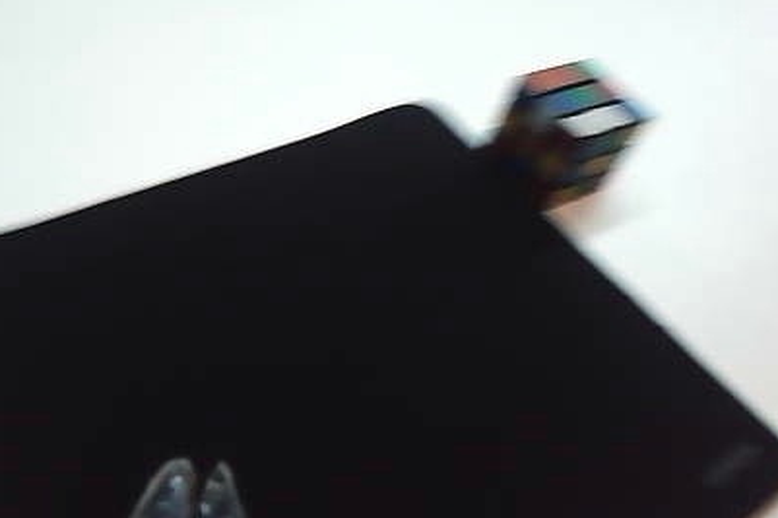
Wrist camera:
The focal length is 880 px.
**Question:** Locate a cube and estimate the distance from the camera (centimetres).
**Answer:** <573, 129>, 48.2 cm

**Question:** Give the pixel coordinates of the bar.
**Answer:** I can't find the bar in this picture.

